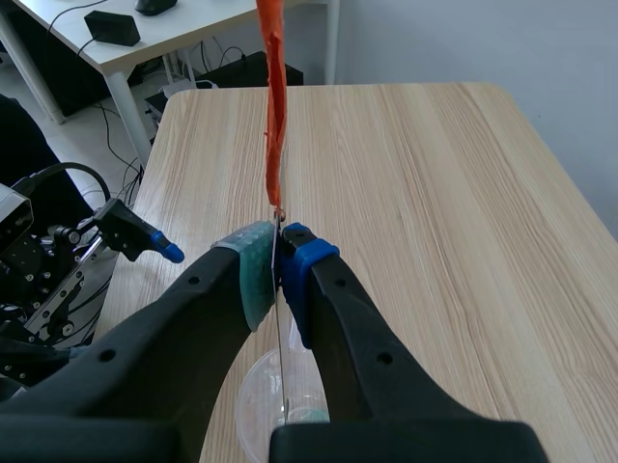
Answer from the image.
What's the depth of point <491, 355> in this frame? [cm]
=> approx. 36.9 centimetres
If I'm looking through this camera, how far away is point <91, 61>? [cm]
=> approx. 75.8 centimetres
Could you estimate how far point <414, 88> is from the camera? [cm]
=> approx. 68.7 centimetres
Let me know the depth of point <556, 36>. [cm]
=> approx. 78.4 centimetres
